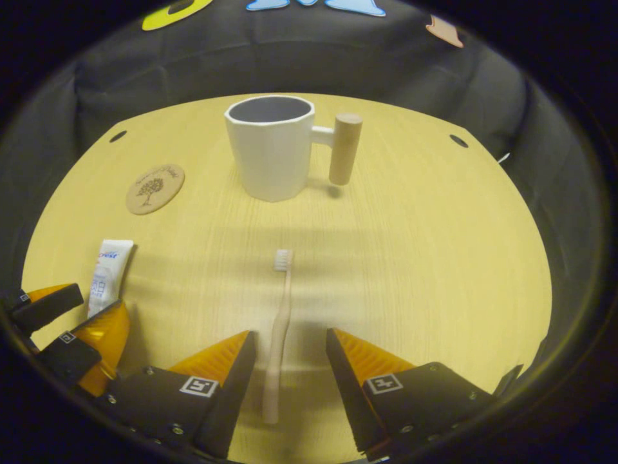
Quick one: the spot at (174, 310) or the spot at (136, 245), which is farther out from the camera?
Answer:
the spot at (136, 245)
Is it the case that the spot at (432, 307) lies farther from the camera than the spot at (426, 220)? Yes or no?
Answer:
no
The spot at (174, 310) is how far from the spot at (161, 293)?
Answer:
1.0 inches
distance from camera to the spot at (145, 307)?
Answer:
5.9 inches
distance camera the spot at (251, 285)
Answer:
7.0 inches
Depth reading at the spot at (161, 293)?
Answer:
6.4 inches
